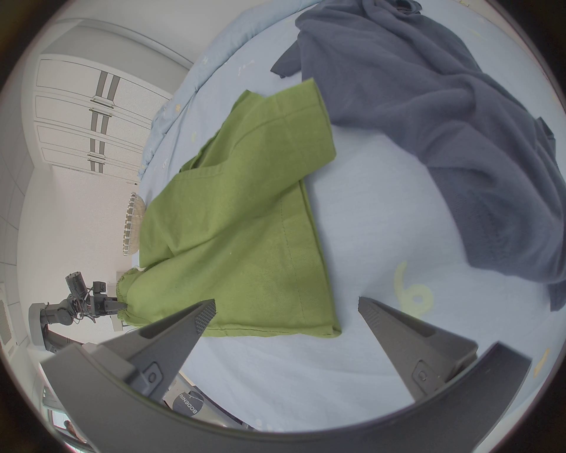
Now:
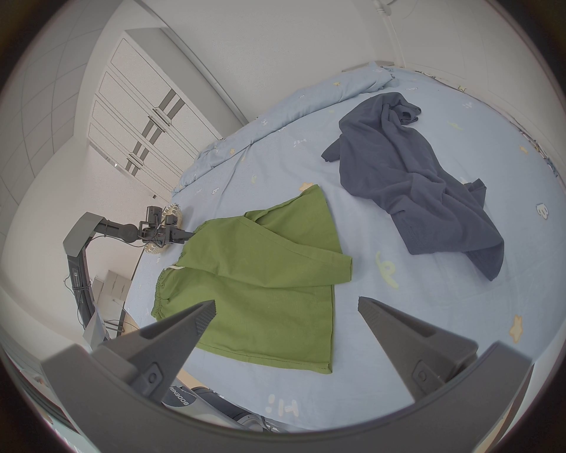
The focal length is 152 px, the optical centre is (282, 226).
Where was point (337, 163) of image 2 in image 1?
[298, 74]
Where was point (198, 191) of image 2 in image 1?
[155, 168]
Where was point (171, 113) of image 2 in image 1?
[110, 95]
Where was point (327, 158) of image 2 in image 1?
[282, 72]
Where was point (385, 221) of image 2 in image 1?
[413, 179]
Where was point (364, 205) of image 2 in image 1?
[361, 143]
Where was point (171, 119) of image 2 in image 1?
[112, 101]
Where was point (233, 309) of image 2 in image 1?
hidden
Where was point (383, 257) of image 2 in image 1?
[409, 272]
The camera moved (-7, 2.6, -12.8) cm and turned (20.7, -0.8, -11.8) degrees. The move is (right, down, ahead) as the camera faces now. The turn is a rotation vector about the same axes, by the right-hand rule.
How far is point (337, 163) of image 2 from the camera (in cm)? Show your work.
Match in image 1: (298, 74)
Lens distortion: too large to triangulate
Estimated depth ≈ 33.3 cm
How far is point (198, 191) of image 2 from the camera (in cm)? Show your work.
Match in image 1: (155, 168)
Lens distortion: too large to triangulate
Estimated depth ≈ 76.6 cm
